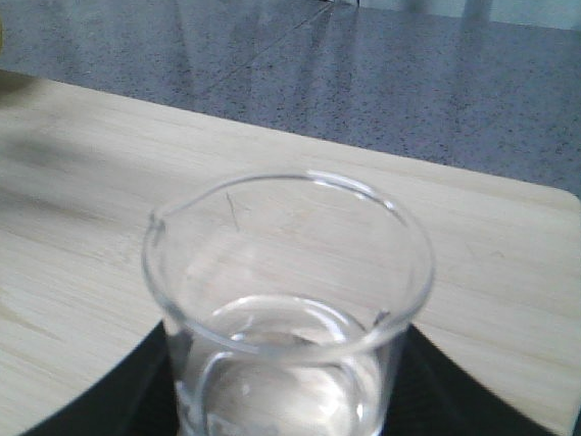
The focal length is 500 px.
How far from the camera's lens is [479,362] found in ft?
0.455

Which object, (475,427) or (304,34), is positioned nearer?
(475,427)

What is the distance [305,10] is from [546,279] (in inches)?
16.51

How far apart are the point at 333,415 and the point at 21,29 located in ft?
1.499

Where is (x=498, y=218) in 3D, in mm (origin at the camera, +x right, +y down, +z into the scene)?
(80, 0, 193)

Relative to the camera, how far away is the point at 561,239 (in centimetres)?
18.3

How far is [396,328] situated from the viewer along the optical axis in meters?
0.106

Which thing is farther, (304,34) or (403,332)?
(304,34)

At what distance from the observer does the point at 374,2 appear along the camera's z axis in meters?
0.520

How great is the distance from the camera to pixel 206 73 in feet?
1.204

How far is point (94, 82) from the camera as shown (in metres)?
0.346

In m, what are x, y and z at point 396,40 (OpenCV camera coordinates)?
(0.092, -0.154, 0.436)

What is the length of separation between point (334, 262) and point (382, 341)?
0.062 m

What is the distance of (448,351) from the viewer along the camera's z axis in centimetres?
14.2

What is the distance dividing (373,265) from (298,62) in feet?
0.851

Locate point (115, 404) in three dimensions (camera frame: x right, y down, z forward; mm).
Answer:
(-27, 29, 78)

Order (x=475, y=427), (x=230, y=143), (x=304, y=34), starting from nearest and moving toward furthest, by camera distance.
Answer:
1. (x=475, y=427)
2. (x=230, y=143)
3. (x=304, y=34)

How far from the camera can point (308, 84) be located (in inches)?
13.83

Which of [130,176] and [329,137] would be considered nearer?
[130,176]

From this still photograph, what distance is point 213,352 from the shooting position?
0.131 m

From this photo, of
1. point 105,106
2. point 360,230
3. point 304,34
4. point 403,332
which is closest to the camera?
point 403,332

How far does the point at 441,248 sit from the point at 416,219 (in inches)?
0.71
